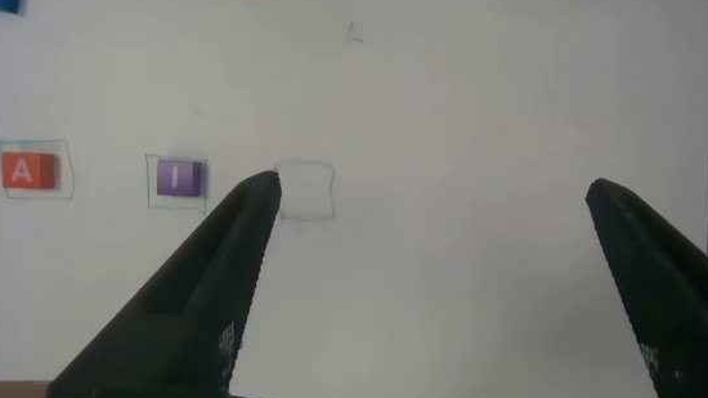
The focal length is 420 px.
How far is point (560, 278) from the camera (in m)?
0.37
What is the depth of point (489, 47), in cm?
35.6
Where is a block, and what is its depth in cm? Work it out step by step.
Pixel: (27, 168)
Edge pixels: (28, 152), (28, 188)
Span in pixels = 188 − 152 = 36 px
Real span ≈ 2.9 cm
Depth = focal length × real span ÷ span in pixels = 420 × 2.9 ÷ 36 = 33.8 cm
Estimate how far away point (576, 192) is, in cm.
36.6
